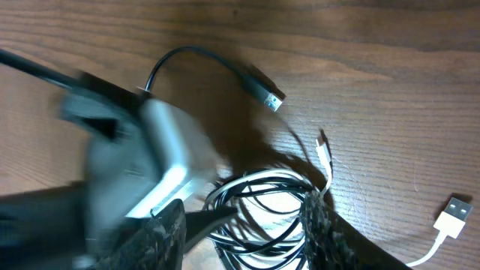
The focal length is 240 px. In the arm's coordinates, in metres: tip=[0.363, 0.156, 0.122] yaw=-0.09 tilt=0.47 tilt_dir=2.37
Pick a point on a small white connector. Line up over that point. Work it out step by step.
Small white connector: at (448, 224)
Where the gripper would land: (293, 154)
Offset right in the picture ≈ 0.116 m
Offset up in the picture ≈ -0.043 m
Picture right, in the arm's axes = (cos(yaw), sin(yaw)) = (cos(-0.09), sin(-0.09)) = (0.996, -0.090)
Picture up, in the arm's axes = (-sin(yaw), cos(yaw)) = (0.090, 0.996)
Move = offset right · picture right + offset up · picture up = 0.116 · (0.996, -0.090) + (-0.043) · (0.090, 0.996) = (0.112, -0.053) m
New position = tip + move = (0.363, 0.156) + (0.112, -0.053) = (0.475, 0.103) m
Distance to move = √(0.112² + (-0.053)²) = 0.124 m
Lined up before moving (within 0.02 m)? 0.124 ≥ 0.02, so no
